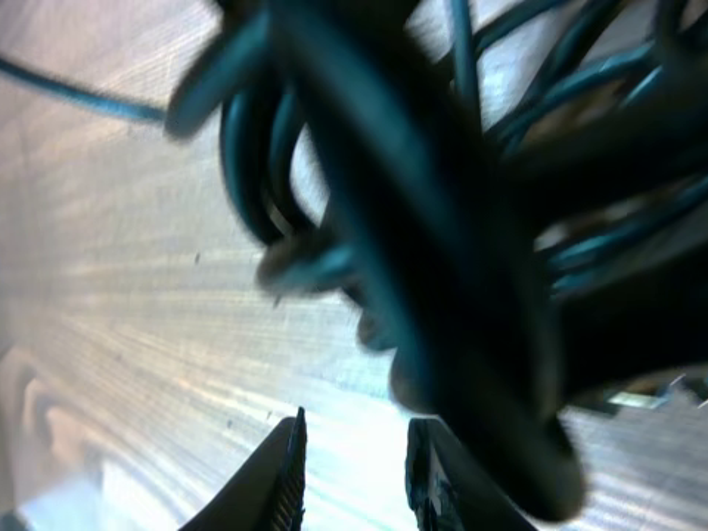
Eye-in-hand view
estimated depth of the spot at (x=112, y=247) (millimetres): 313
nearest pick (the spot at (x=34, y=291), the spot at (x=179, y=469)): spot at (x=179, y=469)
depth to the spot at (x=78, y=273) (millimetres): 360
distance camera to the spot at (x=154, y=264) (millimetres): 279
